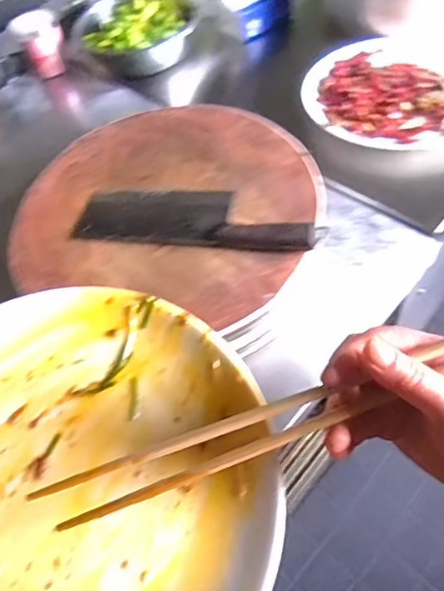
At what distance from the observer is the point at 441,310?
1.527 metres

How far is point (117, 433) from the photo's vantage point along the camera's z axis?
370 mm

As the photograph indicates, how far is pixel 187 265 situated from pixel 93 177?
0.225 meters

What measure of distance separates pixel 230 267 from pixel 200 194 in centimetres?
12.8

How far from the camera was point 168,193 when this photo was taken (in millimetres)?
696

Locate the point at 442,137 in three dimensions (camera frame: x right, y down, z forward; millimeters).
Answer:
(348, -250, 798)

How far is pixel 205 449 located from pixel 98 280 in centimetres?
33.5

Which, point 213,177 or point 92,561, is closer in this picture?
point 92,561

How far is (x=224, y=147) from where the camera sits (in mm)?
734

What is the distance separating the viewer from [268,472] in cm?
33.6

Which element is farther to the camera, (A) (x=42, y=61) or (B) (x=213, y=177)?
(A) (x=42, y=61)

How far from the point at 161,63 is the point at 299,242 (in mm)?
608

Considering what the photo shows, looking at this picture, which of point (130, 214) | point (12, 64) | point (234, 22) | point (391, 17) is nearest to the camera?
point (130, 214)

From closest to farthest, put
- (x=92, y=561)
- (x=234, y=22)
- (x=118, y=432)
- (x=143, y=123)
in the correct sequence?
(x=92, y=561), (x=118, y=432), (x=143, y=123), (x=234, y=22)

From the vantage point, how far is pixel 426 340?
0.953 feet

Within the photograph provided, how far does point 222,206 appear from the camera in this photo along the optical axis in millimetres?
660

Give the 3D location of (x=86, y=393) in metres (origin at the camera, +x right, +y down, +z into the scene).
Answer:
(-0.103, 0.074, 0.385)

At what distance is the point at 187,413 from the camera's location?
0.370 meters

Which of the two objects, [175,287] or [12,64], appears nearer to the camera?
[175,287]

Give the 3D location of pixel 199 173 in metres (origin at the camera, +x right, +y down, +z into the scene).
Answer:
(-0.032, -0.170, 0.702)

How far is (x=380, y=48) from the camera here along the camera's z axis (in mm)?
936

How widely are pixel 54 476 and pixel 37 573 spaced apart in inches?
2.32

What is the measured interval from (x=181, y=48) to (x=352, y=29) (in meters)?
0.341
